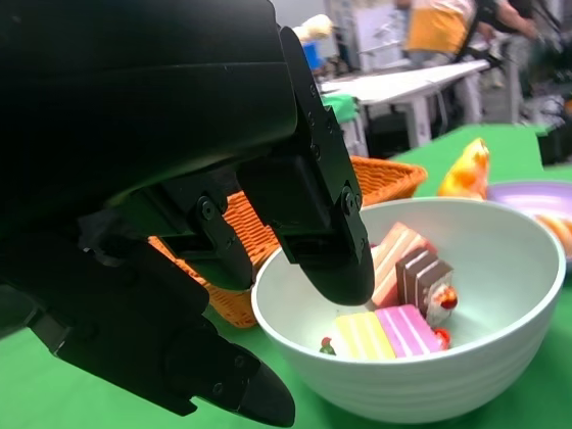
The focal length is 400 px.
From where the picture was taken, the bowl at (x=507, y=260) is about 29 cm away.
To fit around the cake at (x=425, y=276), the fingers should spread 5 cm.
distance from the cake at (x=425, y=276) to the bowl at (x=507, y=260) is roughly 6 cm
